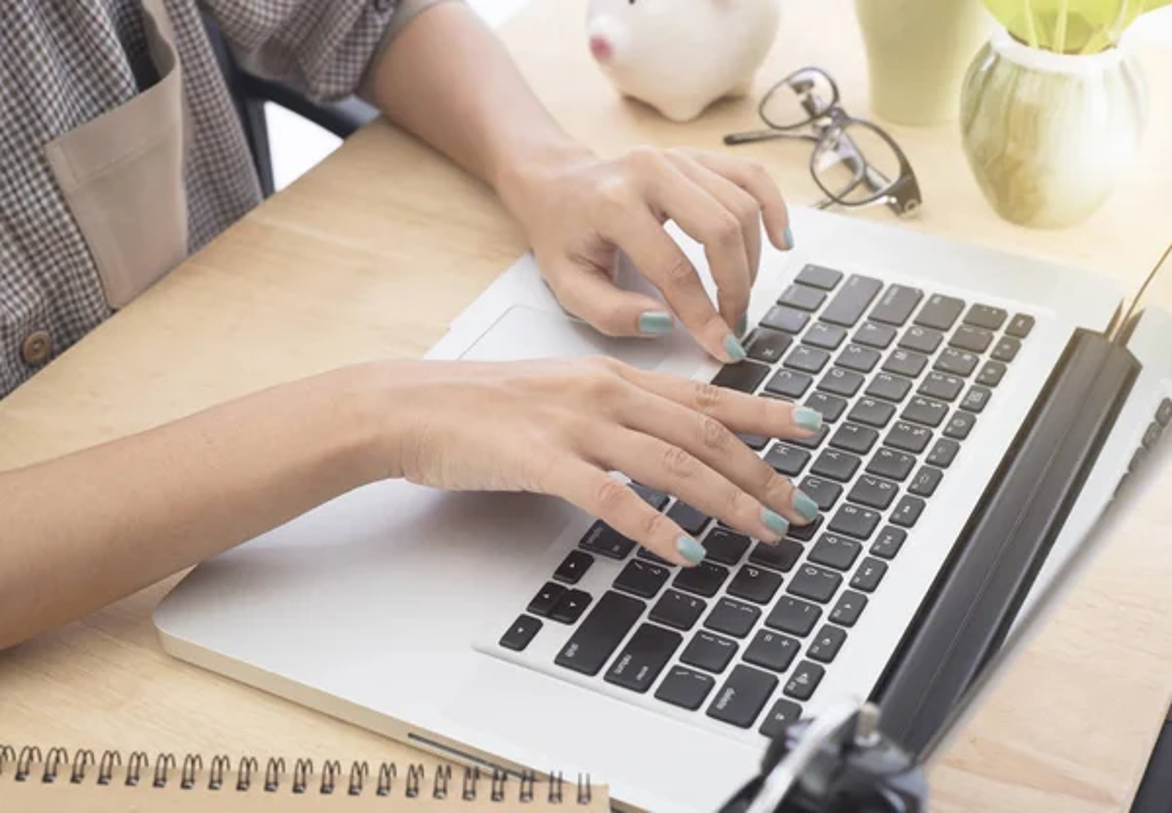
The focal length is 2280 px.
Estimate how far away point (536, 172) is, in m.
1.20
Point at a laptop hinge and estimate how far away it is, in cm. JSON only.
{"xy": [1006, 542], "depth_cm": 96.2}
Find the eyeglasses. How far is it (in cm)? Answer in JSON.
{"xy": [837, 145], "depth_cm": 126.0}
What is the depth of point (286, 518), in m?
0.99
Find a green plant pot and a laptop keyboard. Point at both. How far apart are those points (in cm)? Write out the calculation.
Green plant pot: at (1049, 129), depth ≈ 115.9 cm
Laptop keyboard: at (850, 471), depth ≈ 100.9 cm
Difference in the image plane ≈ 20.7 cm
Depth difference = 115.9 − 100.9 = 15.0 cm
Distance = √(difference in the image plane² + depth difference²) = √(20.7² + 15.0²) = 25.6 cm
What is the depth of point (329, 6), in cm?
131.1
